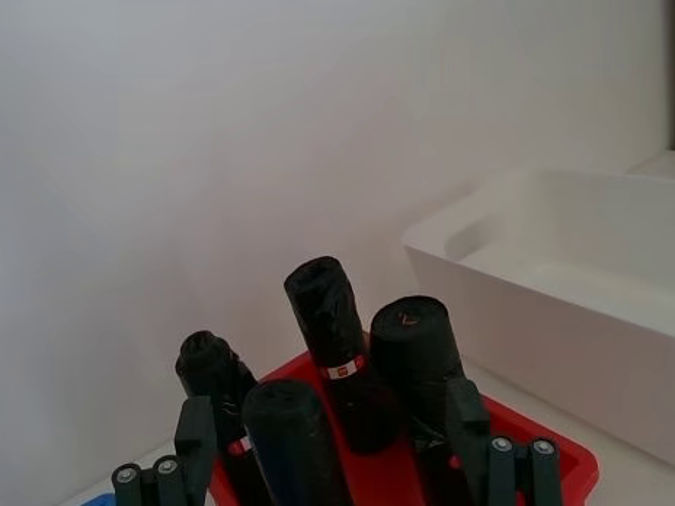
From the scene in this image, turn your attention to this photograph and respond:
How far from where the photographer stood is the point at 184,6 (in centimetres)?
46.7

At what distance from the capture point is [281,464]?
285 millimetres

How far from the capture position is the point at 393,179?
619 millimetres

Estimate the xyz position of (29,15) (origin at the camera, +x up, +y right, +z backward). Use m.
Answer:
(0.180, -0.233, -0.410)

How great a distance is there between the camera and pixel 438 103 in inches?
24.80

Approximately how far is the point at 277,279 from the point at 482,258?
21.7 cm

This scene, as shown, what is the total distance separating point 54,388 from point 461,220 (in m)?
0.41

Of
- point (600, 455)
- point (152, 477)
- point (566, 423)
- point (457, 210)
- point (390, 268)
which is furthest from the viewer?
point (390, 268)

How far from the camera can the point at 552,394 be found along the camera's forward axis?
45.0 centimetres

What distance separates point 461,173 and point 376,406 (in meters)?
0.33

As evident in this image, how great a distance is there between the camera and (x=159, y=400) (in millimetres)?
529

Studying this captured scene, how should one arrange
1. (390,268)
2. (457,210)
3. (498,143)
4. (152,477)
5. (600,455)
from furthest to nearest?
(498,143)
(390,268)
(457,210)
(600,455)
(152,477)

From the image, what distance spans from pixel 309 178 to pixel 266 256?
0.09 meters

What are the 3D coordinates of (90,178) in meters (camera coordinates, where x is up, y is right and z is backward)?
(0.061, -0.203, -0.457)

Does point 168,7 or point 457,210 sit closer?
point 168,7

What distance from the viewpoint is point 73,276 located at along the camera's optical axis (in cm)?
46.6

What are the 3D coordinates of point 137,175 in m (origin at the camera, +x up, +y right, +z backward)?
(0.066, -0.170, -0.477)

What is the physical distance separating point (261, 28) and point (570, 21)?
421 mm

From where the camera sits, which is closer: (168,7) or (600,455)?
(600,455)

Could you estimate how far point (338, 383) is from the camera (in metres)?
0.43

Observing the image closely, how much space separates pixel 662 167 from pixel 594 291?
34.3 cm

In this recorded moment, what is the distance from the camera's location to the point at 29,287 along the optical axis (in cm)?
44.9

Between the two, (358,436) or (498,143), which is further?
(498,143)
